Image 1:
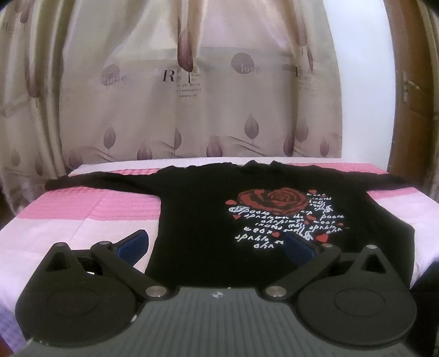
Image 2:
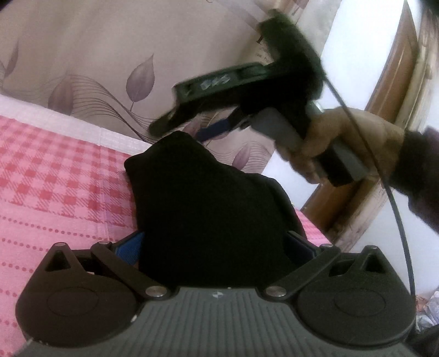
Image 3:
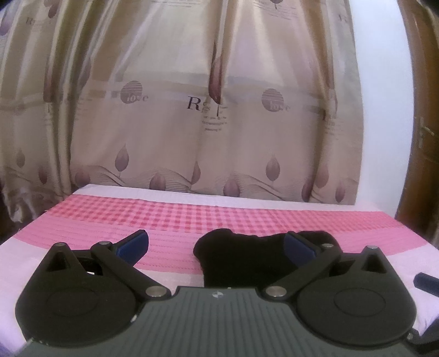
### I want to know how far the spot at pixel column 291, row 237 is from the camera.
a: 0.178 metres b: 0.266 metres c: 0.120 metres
c

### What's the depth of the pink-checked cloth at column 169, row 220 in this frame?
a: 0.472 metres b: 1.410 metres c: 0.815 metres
a

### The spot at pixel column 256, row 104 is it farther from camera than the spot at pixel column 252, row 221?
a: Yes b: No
a

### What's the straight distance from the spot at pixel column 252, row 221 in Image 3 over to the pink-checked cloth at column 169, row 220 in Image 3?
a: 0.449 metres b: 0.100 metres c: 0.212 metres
c

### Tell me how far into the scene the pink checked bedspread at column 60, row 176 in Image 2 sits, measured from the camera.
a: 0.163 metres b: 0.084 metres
a

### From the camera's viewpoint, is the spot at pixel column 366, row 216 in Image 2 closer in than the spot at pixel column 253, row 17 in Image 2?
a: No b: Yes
a

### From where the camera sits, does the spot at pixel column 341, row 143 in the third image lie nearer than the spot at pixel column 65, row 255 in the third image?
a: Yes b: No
b

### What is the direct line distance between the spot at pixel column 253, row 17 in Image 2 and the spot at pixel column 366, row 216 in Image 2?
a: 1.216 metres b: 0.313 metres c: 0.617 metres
a

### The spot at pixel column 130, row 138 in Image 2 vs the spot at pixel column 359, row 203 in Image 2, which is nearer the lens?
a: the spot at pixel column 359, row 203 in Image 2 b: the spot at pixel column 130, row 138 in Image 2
b

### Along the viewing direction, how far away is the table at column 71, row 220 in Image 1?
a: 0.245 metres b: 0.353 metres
b

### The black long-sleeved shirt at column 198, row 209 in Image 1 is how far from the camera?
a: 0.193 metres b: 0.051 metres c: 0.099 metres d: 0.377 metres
d

